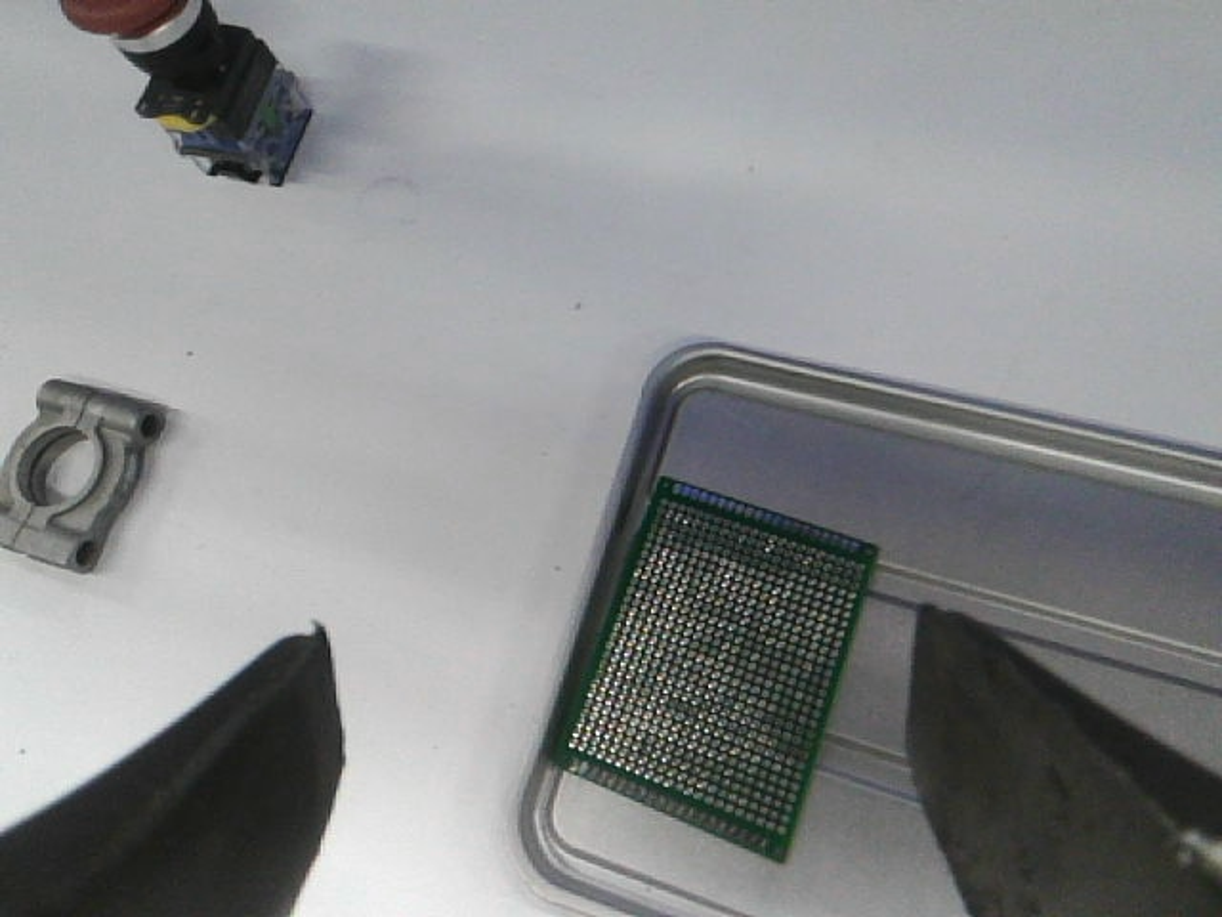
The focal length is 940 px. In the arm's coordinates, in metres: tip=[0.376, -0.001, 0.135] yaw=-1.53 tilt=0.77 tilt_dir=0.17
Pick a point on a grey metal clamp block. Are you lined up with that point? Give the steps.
Grey metal clamp block: at (48, 526)
Spot straight below the gripper: (697, 764)
Error right in the image ~ -0.182 m
Error up in the image ~ 0.069 m
Image right, in the arm's axes = (cos(yaw), sin(yaw)) = (cos(-1.53), sin(-1.53)) = (0.041, -0.999)
Image up, in the arm's axes = (-sin(yaw), cos(yaw)) = (0.999, 0.041)
Move = error right * image right + error up * image up = -0.182 * (0.041, -0.999) + 0.069 * (0.999, 0.041) = (0.061, 0.185) m
Target = tip + move = (0.376, -0.001) + (0.061, 0.185) = (0.437, 0.184) m
Length of the move = sqrt(0.061**2 + 0.185**2) = 0.195 m
Lined up (within 0.02 m)? 0.195 >= 0.02, so no
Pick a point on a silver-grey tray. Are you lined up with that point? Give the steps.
Silver-grey tray: at (1058, 530)
Spot straight below the gripper: (697, 764)
Error right in the image ~ 0.094 m
Error up in the image ~ 0.053 m
Image right, in the arm's axes = (cos(yaw), sin(yaw)) = (cos(-1.53), sin(-1.53)) = (0.041, -0.999)
Image up, in the arm's axes = (-sin(yaw), cos(yaw)) = (0.999, 0.041)
Move = error right * image right + error up * image up = 0.094 * (0.041, -0.999) + 0.053 * (0.999, 0.041) = (0.057, -0.092) m
Target = tip + move = (0.376, -0.001) + (0.057, -0.092) = (0.433, -0.093) m
Length of the move = sqrt(0.057**2 + (-0.092)**2) = 0.108 m
Lined up (within 0.02 m)? 0.108 >= 0.02, so no
